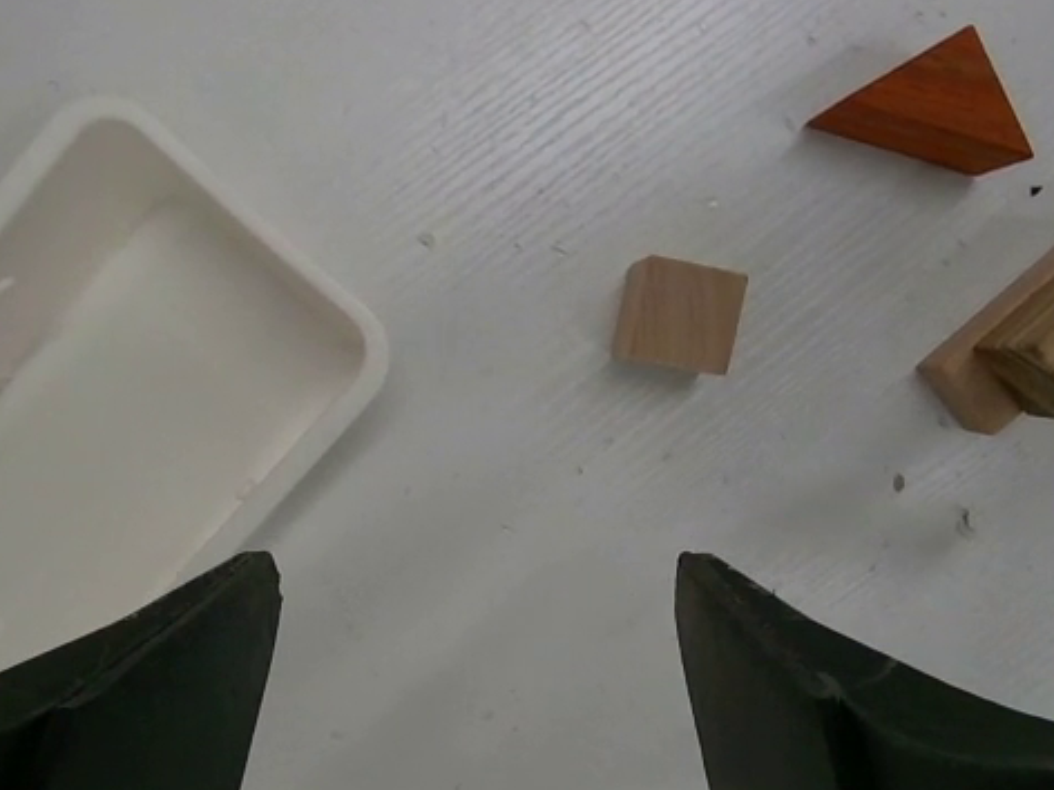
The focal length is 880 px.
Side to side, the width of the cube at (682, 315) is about 3.5cm.
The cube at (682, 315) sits 24.9cm from the camera.
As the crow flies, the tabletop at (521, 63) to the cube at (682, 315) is 9.3cm.
